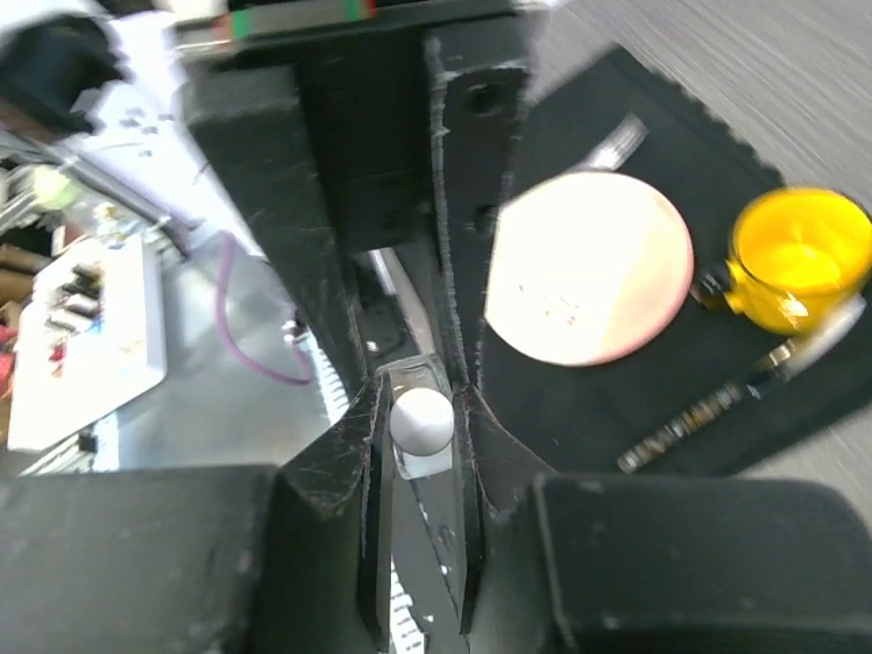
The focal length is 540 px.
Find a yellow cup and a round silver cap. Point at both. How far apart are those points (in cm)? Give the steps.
Yellow cup: at (797, 259), depth ≈ 44.2 cm
Round silver cap: at (420, 420), depth ≈ 12.2 cm
Gap across the image ≈ 31.5 cm
Depth gap = 44.2 − 12.2 = 32.0 cm
Distance = √(gap across the image² + depth gap²) = √(31.5² + 32.0²) = 44.9 cm
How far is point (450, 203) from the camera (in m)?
0.128
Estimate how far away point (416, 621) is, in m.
0.485
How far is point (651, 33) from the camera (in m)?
0.614
